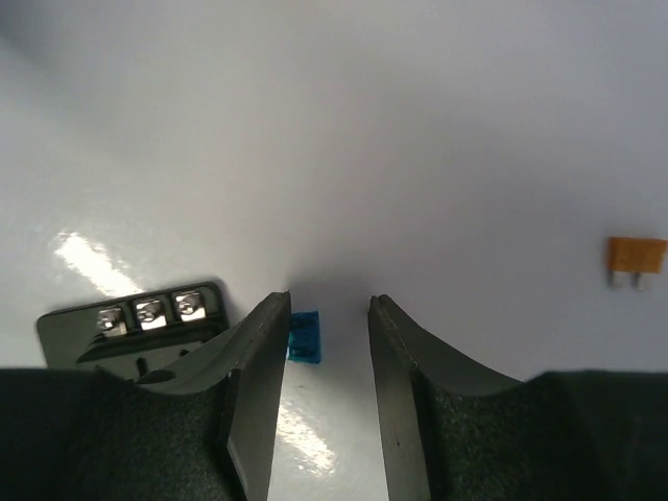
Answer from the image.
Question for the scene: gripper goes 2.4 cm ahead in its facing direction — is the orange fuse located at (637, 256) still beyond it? Nope.
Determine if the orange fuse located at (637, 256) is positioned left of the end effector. Nope.
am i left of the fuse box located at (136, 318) Nope.
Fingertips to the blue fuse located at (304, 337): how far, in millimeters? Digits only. 14
